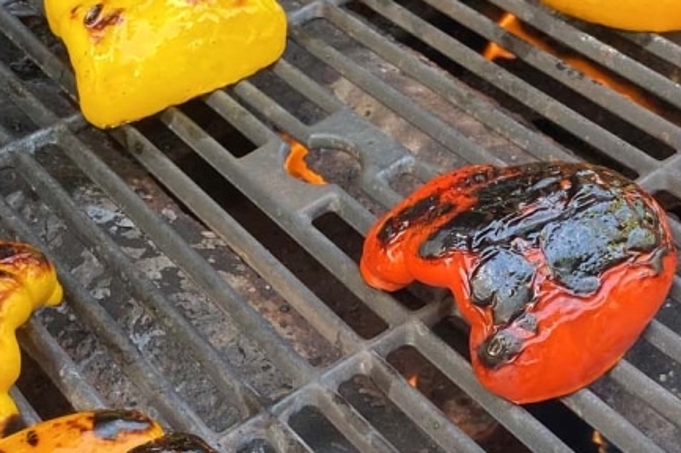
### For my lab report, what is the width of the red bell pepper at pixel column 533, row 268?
7.5 cm

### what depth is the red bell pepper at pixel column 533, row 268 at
56.8 cm

